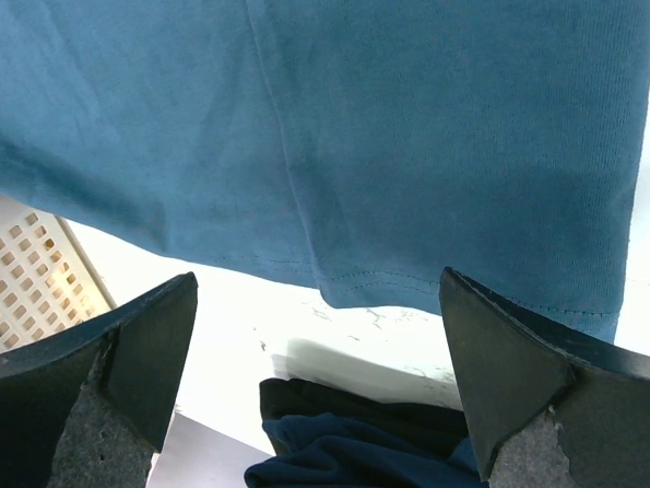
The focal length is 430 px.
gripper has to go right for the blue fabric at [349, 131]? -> Yep
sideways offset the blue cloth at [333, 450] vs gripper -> Right 0.7 centimeters
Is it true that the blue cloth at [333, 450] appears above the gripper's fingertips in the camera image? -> Nope
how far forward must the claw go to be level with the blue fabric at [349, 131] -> Roughly 4.7 centimeters
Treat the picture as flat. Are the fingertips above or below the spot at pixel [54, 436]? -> Above
